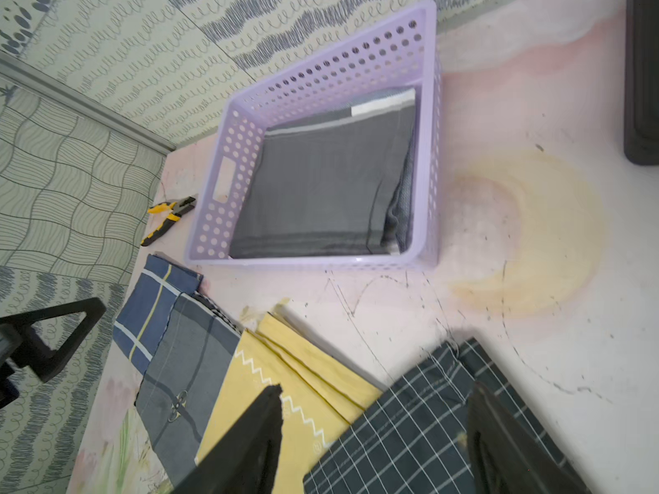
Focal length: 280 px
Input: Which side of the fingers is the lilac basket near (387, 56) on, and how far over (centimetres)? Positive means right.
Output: +1.7
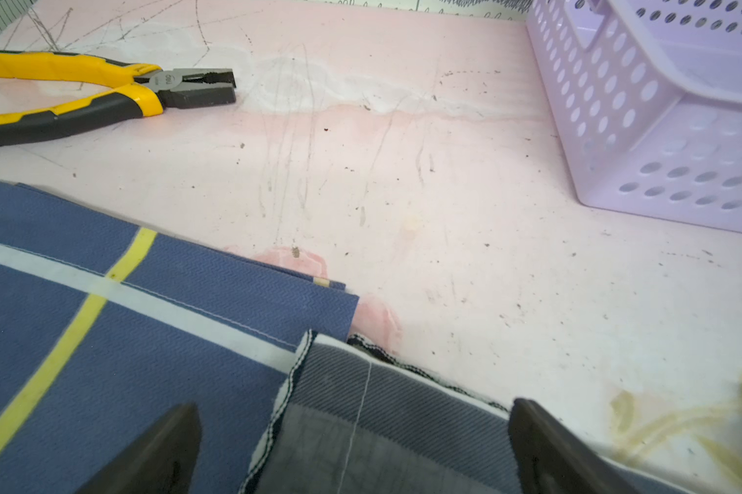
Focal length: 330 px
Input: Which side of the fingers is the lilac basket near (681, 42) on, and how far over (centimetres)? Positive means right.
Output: +31.3
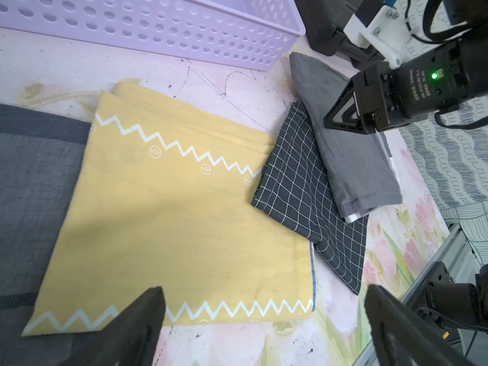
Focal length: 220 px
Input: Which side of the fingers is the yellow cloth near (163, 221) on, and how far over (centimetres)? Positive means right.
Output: -9.0
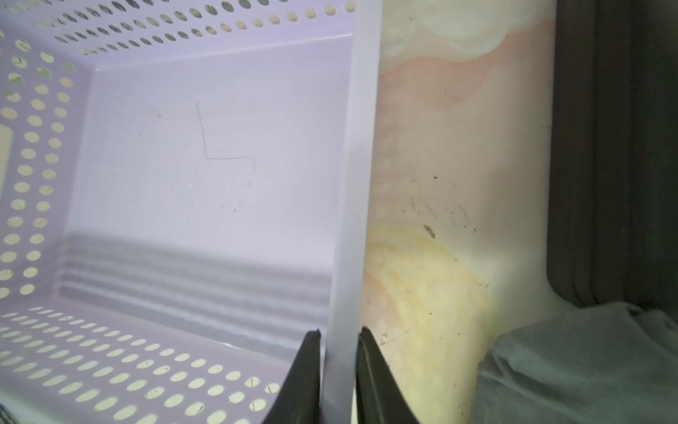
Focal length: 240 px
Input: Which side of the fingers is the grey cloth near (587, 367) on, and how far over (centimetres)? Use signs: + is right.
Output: +10.3
